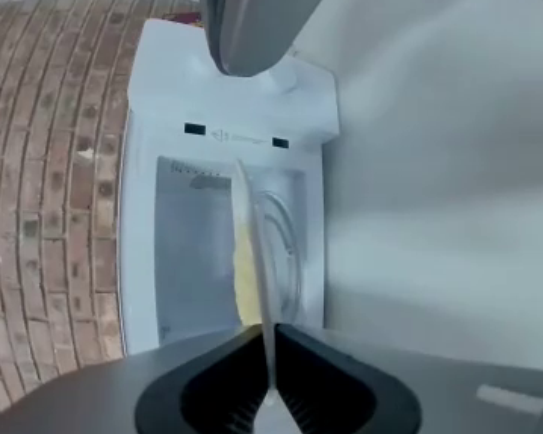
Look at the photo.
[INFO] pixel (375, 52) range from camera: 8.8 inches.
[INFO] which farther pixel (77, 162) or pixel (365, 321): Pixel (77, 162).
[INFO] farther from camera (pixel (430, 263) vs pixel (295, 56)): Pixel (295, 56).
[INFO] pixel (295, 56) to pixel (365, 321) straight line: 17.3 inches.
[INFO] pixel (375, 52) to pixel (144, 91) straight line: 10.2 inches.
